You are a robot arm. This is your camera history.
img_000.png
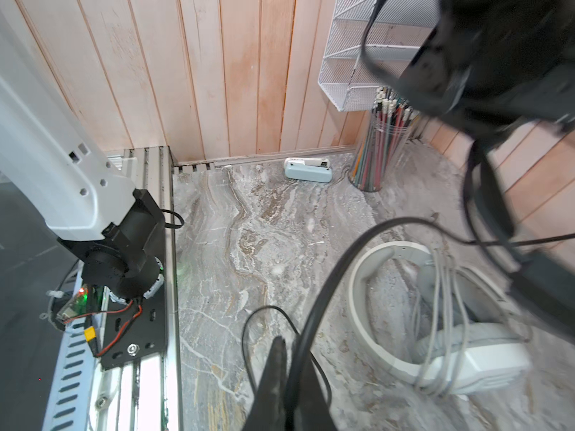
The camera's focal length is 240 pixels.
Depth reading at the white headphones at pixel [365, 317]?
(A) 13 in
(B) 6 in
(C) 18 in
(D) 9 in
(A)
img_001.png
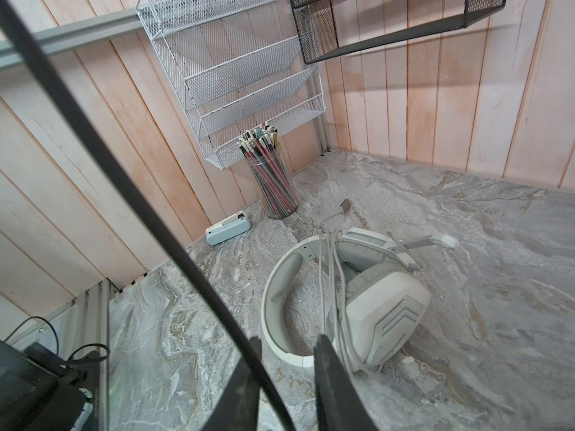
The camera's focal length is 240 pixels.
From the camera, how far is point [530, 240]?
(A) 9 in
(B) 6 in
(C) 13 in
(C)
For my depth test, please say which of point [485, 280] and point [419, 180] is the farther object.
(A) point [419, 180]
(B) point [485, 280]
(A)
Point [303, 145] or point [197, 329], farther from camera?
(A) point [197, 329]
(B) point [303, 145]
(B)
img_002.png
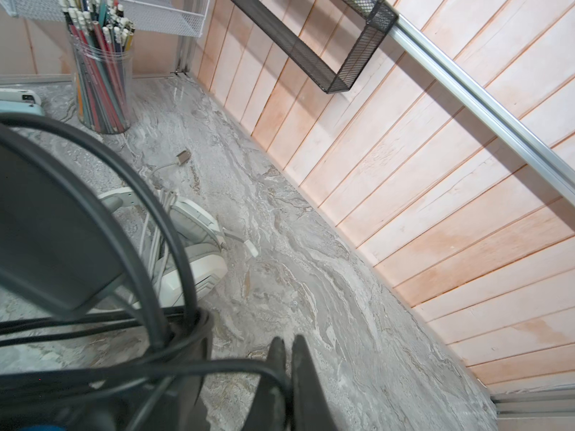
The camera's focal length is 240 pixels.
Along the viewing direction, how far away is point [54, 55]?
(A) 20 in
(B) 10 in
(A)
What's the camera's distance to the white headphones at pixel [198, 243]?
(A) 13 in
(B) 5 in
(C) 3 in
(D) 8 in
(A)
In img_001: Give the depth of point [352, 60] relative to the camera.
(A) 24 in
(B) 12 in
(A)
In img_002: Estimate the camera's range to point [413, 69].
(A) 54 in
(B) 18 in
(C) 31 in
(B)
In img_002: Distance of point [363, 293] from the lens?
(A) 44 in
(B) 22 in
(B)
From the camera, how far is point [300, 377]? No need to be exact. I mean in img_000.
3 in
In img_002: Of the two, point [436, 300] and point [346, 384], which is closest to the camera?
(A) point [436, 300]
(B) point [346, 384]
(B)
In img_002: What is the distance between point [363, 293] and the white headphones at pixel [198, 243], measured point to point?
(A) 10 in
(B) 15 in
(B)
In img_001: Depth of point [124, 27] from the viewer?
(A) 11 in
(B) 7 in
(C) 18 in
(C)
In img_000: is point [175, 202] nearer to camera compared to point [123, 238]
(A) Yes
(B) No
(B)
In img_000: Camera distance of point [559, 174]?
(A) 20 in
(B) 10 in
(A)
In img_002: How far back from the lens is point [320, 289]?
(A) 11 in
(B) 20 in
(B)
